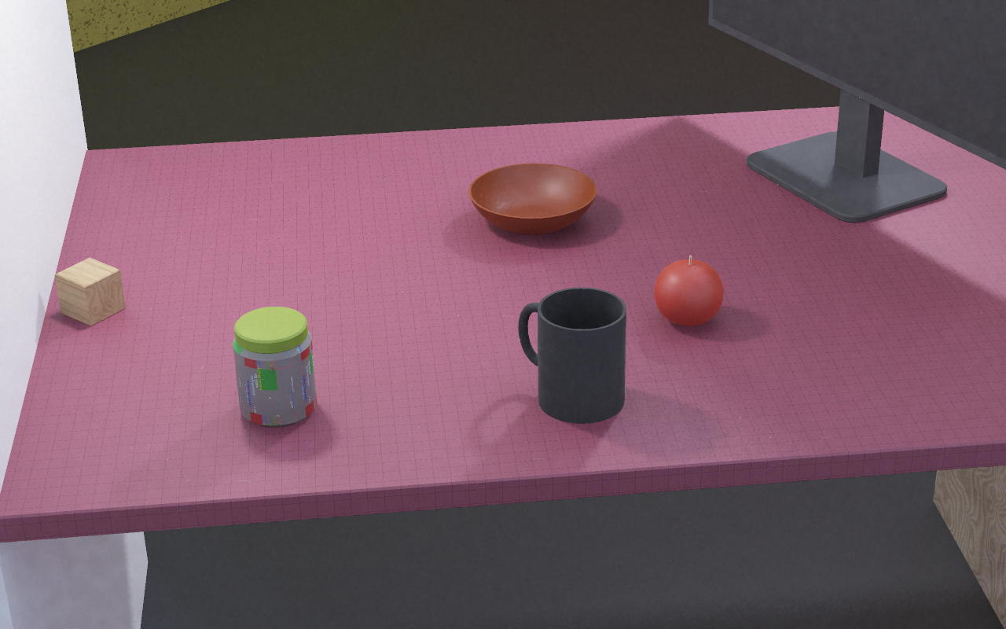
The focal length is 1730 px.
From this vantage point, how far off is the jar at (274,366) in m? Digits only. 1.68
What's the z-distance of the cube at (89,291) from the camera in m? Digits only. 1.88
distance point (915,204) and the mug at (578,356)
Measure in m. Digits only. 0.65
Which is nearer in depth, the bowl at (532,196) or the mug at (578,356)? mug
